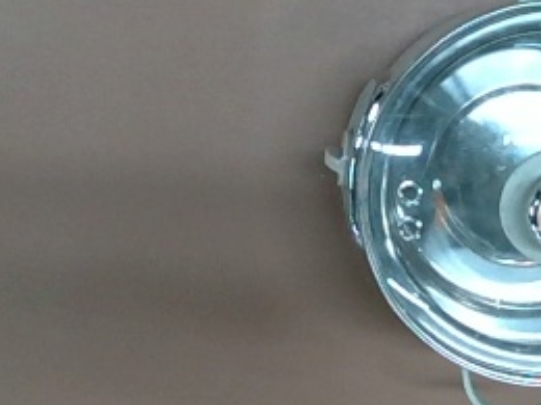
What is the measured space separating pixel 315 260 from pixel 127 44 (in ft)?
0.737

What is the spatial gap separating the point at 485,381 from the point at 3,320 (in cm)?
39.9

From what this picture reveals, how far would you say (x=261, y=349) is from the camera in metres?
0.662

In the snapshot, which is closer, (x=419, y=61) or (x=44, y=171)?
(x=419, y=61)

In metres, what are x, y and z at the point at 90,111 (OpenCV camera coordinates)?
(-0.141, -0.073, 0.649)

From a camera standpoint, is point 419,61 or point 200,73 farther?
point 200,73

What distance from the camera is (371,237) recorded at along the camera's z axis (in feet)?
1.662

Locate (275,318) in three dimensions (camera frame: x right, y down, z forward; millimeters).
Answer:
(5, 93, 656)

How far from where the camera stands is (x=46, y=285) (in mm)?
678

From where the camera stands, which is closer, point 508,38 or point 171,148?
point 508,38

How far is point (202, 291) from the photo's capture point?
2.168 feet

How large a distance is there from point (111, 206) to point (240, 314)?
135 millimetres

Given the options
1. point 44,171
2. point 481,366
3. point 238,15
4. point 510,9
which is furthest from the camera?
point 44,171

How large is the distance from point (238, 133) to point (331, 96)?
0.079 m

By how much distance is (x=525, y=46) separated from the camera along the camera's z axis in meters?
0.522

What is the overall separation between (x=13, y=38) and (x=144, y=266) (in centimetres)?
20.8

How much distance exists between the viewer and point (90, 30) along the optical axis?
2.091 feet

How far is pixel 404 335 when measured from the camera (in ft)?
2.112

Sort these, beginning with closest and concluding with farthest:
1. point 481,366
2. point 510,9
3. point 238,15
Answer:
point 510,9, point 481,366, point 238,15

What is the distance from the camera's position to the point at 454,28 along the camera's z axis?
0.473 metres

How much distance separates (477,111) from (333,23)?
0.427 ft

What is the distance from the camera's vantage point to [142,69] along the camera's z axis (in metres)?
0.637

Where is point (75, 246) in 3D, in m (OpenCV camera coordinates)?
(-0.156, 0.035, 0.669)
